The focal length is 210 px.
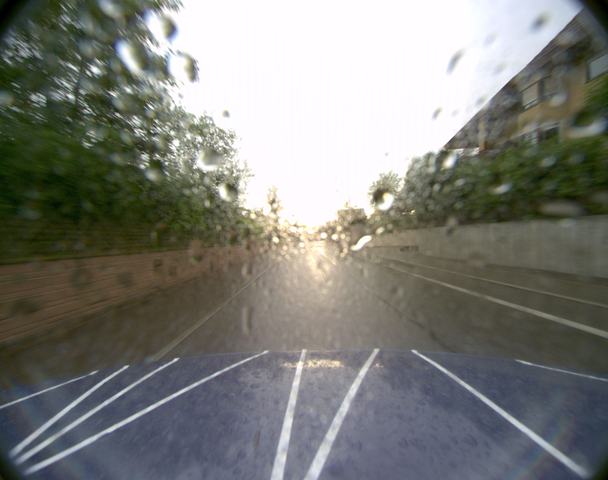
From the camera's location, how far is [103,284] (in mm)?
4822

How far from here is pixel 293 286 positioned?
7758 millimetres

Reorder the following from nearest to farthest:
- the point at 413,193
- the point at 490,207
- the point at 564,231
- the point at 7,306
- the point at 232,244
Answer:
1. the point at 7,306
2. the point at 564,231
3. the point at 490,207
4. the point at 413,193
5. the point at 232,244

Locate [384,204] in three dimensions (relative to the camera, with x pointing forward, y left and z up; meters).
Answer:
(36.44, -13.47, 6.51)

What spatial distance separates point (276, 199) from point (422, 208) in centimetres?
5129

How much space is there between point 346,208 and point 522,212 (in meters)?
50.9

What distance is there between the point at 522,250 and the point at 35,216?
13.2 metres

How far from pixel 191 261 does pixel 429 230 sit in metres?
12.9

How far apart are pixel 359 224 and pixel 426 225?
14.8m

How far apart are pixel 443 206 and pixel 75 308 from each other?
47.4ft

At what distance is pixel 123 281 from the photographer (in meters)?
5.33

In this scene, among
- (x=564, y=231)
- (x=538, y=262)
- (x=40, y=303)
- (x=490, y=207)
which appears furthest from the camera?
(x=490, y=207)

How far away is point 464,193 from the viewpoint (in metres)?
10.4

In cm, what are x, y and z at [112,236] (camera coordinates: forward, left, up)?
(564, 509, 15)

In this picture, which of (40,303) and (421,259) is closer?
(40,303)

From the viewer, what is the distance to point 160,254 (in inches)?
266

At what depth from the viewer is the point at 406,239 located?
25.6 meters

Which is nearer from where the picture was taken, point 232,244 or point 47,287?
point 47,287

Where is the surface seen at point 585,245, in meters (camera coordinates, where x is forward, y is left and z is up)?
(5.80, -7.61, -0.09)

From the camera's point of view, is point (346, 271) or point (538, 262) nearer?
point (538, 262)

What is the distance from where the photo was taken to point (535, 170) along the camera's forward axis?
23.9ft

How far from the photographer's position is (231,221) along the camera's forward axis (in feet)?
42.7

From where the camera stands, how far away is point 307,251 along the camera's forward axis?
26.5 metres
